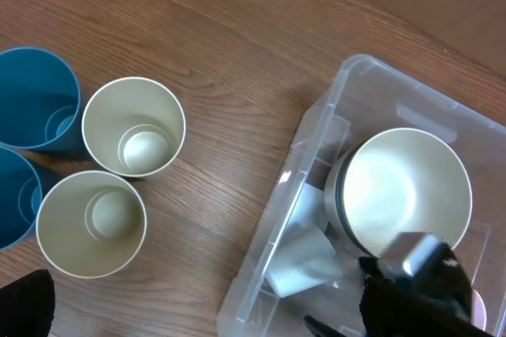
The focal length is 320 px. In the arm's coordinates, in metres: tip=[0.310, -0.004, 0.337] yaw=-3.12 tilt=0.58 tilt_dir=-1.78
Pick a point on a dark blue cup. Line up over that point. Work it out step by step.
Dark blue cup: at (26, 91)
Where the gripper would land: (173, 224)
Error right in the image ≈ -0.162 m
Error up in the image ≈ 0.145 m
Image right, in the arm's axes = (cos(yaw), sin(yaw)) = (cos(-3.12), sin(-3.12)) = (-1.000, -0.022)
Image up, in the arm's axes = (-sin(yaw), cos(yaw)) = (0.022, -1.000)
Move = error right × image right + error up × image up = -0.162 × (-1.000, -0.022) + 0.145 × (0.022, -1.000) = (0.165, -0.141) m
New position = tip + move = (0.310, -0.004) + (0.165, -0.141) = (0.475, -0.145) m
Distance to move = √(0.165² + (-0.141)²) = 0.217 m
Already lined up (within 0.02 m)? 0.217 ≥ 0.02, so no
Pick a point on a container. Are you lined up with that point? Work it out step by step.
Container: at (376, 101)
Where the gripper would land: (173, 224)
Error right in the image ≈ 0.257 m
Error up in the image ≈ 0.163 m
Image right, in the arm's axes = (cos(yaw), sin(yaw)) = (cos(-3.12), sin(-3.12)) = (-1.000, -0.022)
Image up, in the arm's axes = (-sin(yaw), cos(yaw)) = (0.022, -1.000)
Move = error right × image right + error up × image up = 0.257 × (-1.000, -0.022) + 0.163 × (0.022, -1.000) = (-0.253, -0.169) m
New position = tip + move = (0.310, -0.004) + (-0.253, -0.169) = (0.057, -0.173) m
Distance to move = √((-0.253)² + (-0.169)²) = 0.304 m
Lined up (within 0.02 m)? 0.304 ≥ 0.02, so no
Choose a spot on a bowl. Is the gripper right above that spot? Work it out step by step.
Bowl: at (398, 190)
Where the gripper would land: (173, 224)
Error right in the image ≈ 0.319 m
Error up in the image ≈ 0.051 m
Image right, in the arm's axes = (cos(yaw), sin(yaw)) = (cos(-3.12), sin(-3.12)) = (-1.000, -0.022)
Image up, in the arm's axes = (-sin(yaw), cos(yaw)) = (0.022, -1.000)
Move = error right × image right + error up × image up = 0.319 × (-1.000, -0.022) + 0.051 × (0.022, -1.000) = (-0.318, -0.058) m
New position = tip + move = (0.310, -0.004) + (-0.318, -0.058) = (-0.008, -0.062) m
Distance to move = √((-0.318)² + (-0.058)²) = 0.323 m
Lined up (within 0.02 m)? 0.323 ≥ 0.02, so no
